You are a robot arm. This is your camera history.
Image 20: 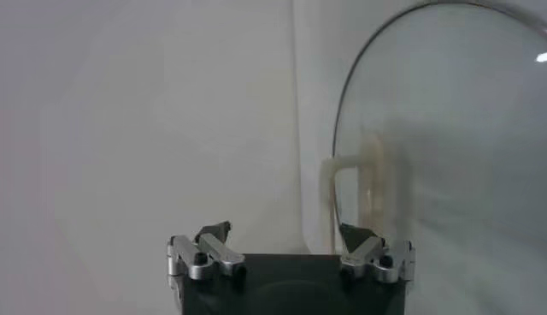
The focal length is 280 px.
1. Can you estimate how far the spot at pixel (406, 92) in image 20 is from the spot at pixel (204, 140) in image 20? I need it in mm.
381 millimeters
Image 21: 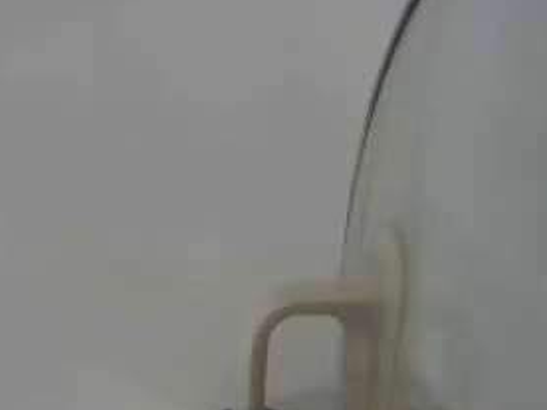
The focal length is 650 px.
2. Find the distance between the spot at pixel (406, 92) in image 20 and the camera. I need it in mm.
199 millimeters
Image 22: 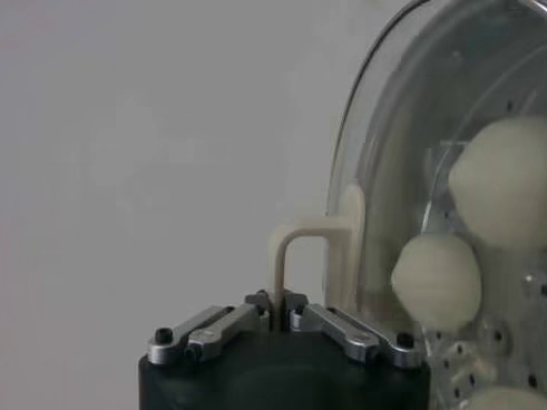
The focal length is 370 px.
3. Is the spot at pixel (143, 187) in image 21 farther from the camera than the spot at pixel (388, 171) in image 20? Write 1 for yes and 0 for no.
1
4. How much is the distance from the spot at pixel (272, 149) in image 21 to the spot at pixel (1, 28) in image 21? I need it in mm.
224 millimeters
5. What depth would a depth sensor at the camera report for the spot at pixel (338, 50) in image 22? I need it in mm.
527 millimeters
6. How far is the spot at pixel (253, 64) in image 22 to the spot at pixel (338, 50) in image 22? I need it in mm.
124 millimeters
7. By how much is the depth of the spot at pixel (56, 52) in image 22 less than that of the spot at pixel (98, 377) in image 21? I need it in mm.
90 millimeters
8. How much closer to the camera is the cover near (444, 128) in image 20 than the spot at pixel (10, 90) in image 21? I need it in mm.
323 millimeters
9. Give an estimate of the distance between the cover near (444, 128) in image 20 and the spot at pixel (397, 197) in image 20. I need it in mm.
73 millimeters
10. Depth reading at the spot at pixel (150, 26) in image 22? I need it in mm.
495 millimeters
